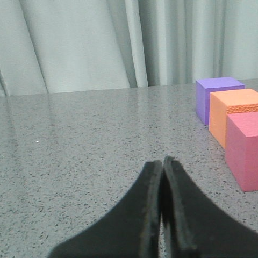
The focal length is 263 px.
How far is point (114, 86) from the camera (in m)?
0.66
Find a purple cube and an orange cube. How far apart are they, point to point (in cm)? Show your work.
Purple cube: at (203, 101), depth ≈ 40.9 cm
Orange cube: at (237, 110), depth ≈ 31.4 cm
Difference in the image plane ≈ 3.1 cm
Depth difference = 40.9 − 31.4 = 9.5 cm
Total distance = √(difference in the image plane² + depth difference²) = √(3.1² + 9.5²) = 10.0 cm
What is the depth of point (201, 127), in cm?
40.7
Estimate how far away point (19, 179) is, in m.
0.30
